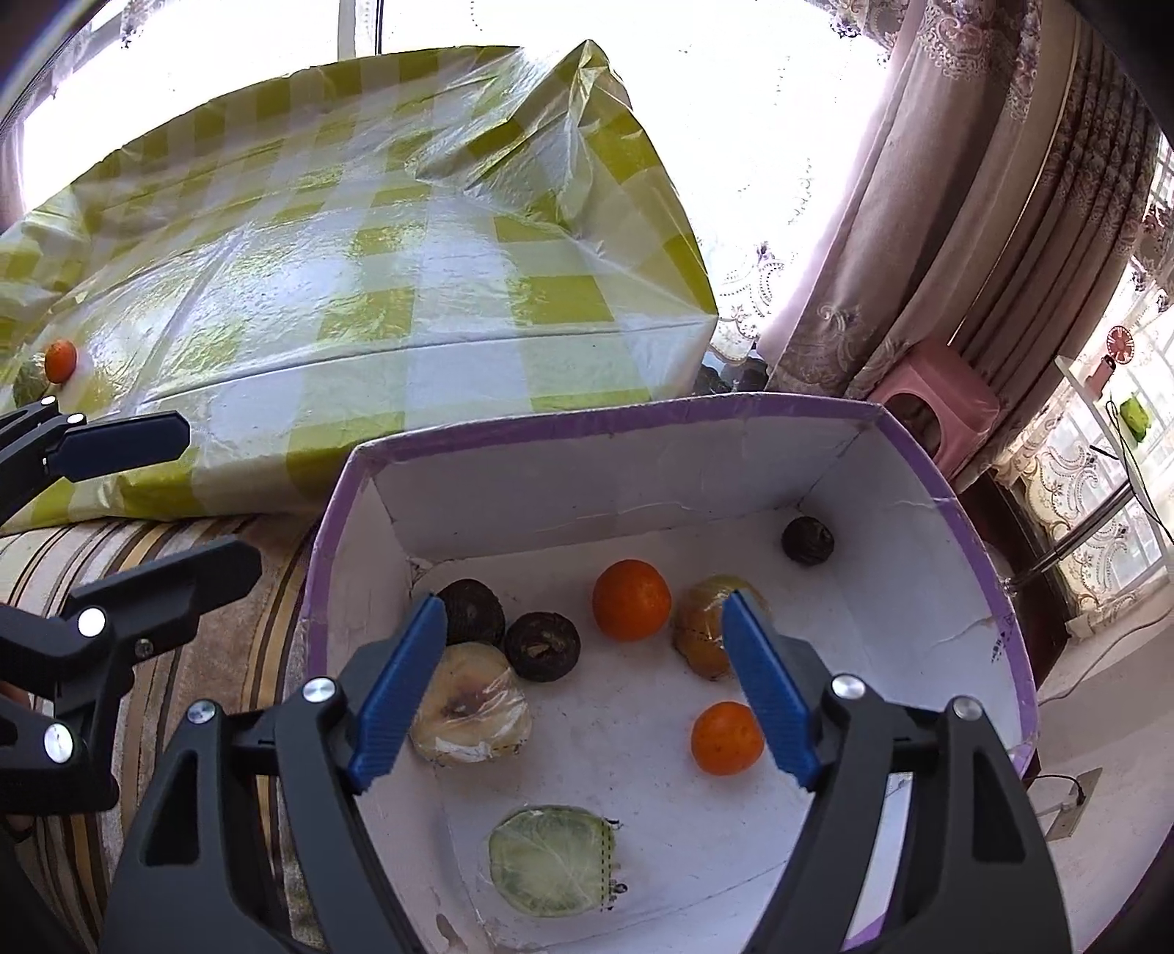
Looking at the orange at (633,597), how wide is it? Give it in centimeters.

4.3 centimeters

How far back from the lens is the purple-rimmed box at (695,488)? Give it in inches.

10.6 inches

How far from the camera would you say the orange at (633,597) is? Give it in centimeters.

23.1 centimeters

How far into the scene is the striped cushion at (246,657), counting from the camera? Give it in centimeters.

12.6 centimeters

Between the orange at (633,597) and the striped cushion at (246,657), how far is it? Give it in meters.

0.186 meters

